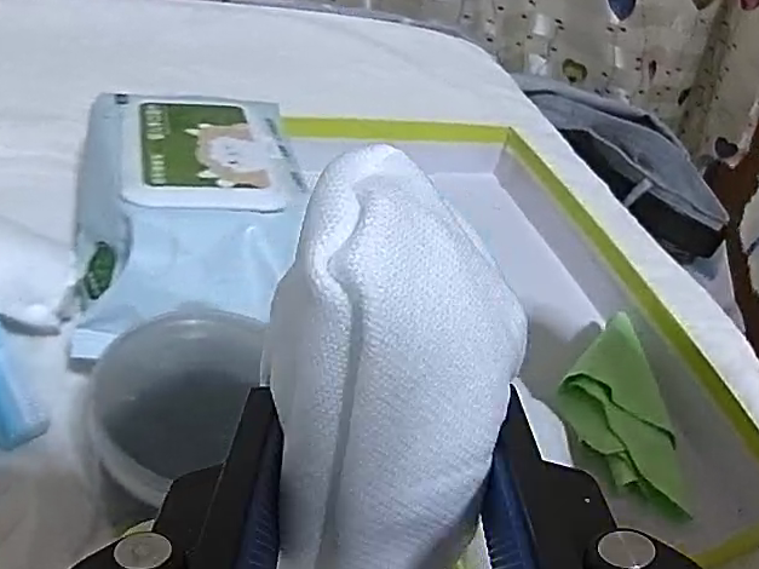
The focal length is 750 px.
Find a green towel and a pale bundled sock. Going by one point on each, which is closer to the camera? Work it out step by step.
Green towel: at (608, 397), depth ~ 28.8 cm
Pale bundled sock: at (392, 321), depth ~ 9.6 cm
Comparison: 9.6 < 28.8
Answer: pale bundled sock
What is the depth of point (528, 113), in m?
0.559
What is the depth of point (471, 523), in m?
0.105
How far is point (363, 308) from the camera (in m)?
0.095
